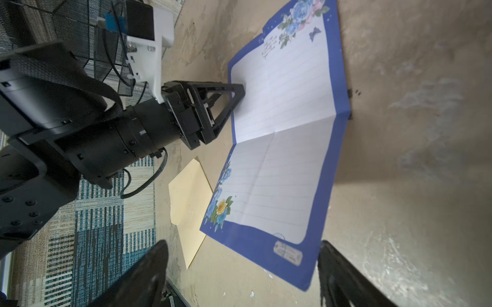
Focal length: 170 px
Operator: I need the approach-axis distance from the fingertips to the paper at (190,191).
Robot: Along the gripper's pointing direction, the paper at (190,191) lies ahead of the fingertips by 26.4 centimeters.
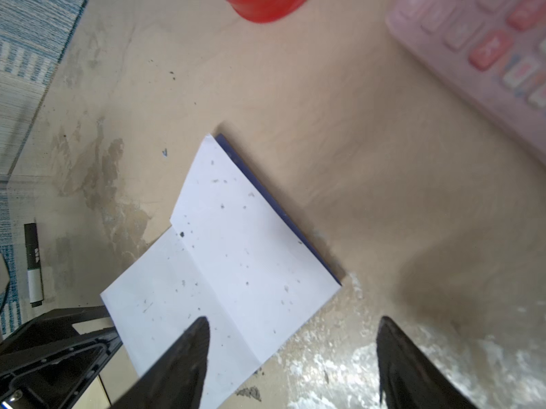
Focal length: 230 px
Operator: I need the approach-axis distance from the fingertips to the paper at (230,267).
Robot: Along the gripper's pointing direction, the paper at (230,267) lies ahead of the fingertips by 6.3 centimeters.
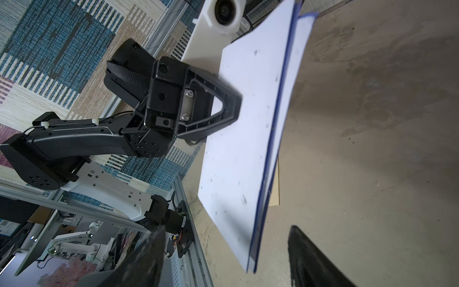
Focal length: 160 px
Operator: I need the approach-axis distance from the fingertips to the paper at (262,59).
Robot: Along the gripper's pointing direction, the paper at (262,59) lies ahead of the fingertips by 4.0 centimeters.
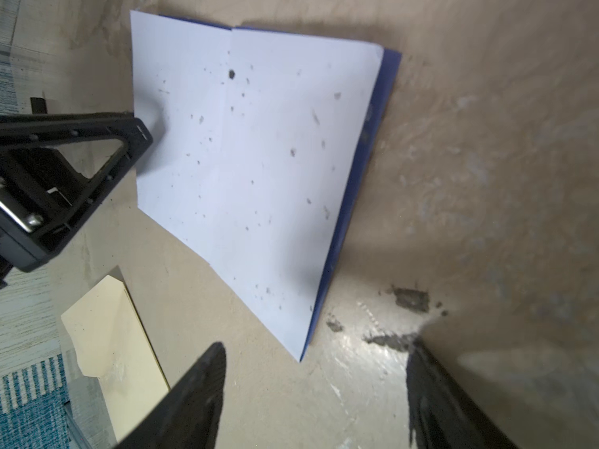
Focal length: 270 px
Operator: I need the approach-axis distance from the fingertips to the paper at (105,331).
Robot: Along the gripper's pointing direction, the paper at (105,331) lies ahead of the fingertips by 15.9 centimeters.
